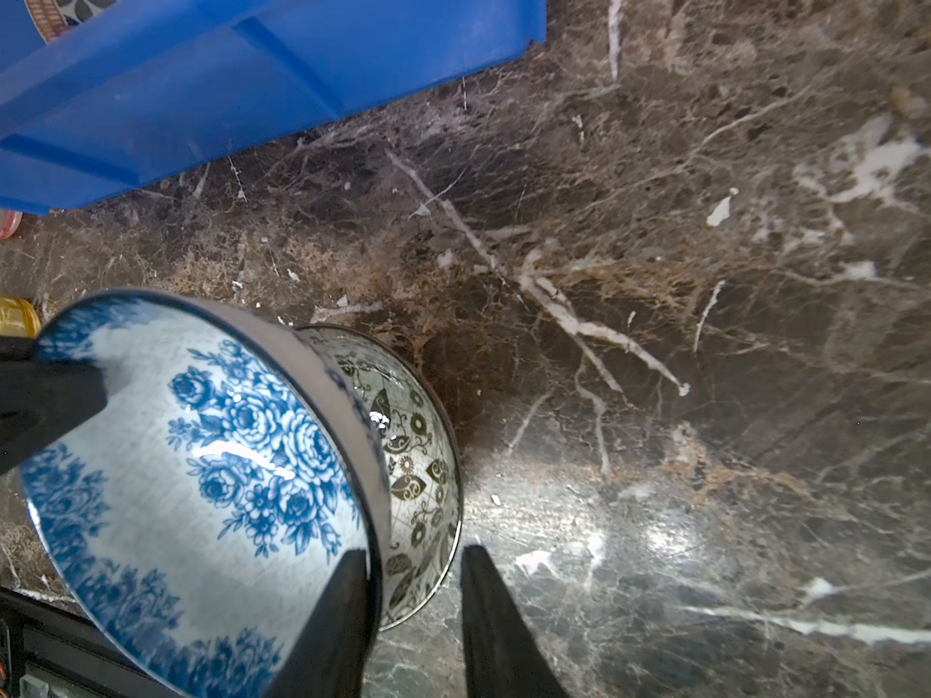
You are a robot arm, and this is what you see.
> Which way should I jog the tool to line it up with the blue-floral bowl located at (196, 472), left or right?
left
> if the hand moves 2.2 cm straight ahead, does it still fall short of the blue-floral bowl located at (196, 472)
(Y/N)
Y
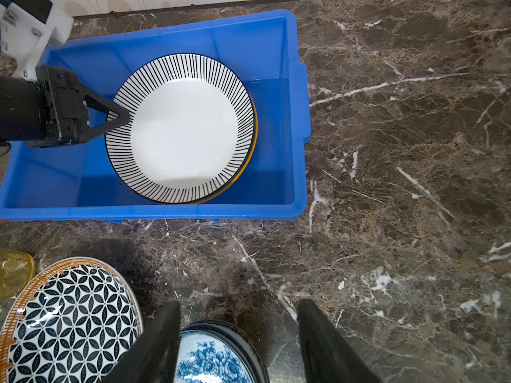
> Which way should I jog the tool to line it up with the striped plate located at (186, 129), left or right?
left
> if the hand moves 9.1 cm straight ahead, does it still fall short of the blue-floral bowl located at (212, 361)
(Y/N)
N
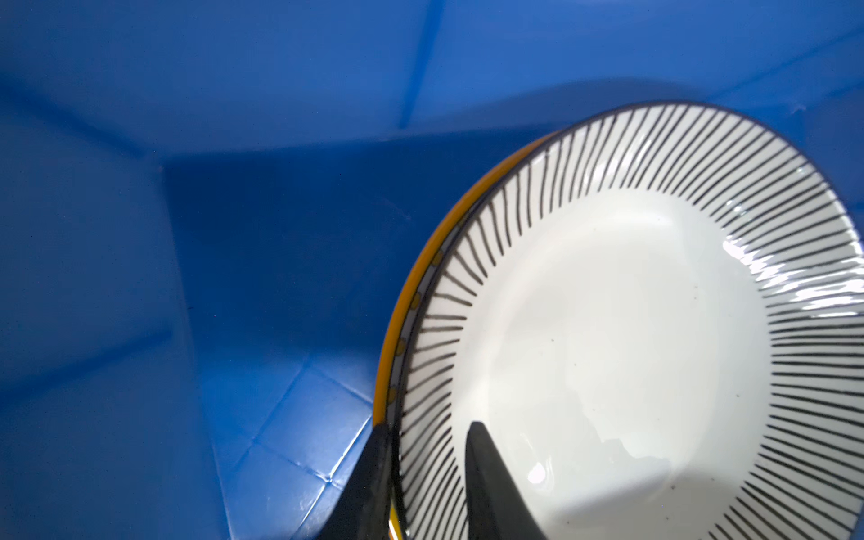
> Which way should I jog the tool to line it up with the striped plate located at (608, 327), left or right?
right
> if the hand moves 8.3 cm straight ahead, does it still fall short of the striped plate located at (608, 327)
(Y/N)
N
